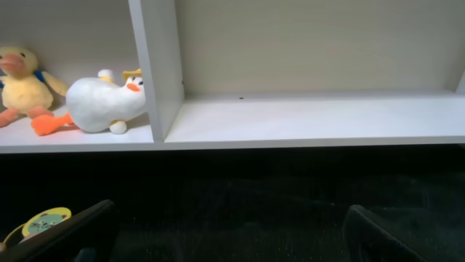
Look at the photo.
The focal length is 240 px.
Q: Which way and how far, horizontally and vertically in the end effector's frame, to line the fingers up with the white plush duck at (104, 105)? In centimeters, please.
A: left: 17.5 cm and down: 4.4 cm
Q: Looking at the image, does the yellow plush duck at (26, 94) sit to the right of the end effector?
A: nope
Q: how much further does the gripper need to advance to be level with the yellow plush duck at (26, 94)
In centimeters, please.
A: 28.4 cm
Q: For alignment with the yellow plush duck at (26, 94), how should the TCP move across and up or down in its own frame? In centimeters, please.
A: left: 33.5 cm and down: 5.2 cm
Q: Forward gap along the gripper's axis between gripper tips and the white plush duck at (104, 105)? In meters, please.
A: 0.222 m
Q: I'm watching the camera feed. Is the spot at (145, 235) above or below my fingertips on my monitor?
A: below
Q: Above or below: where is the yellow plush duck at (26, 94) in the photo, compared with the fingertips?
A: above
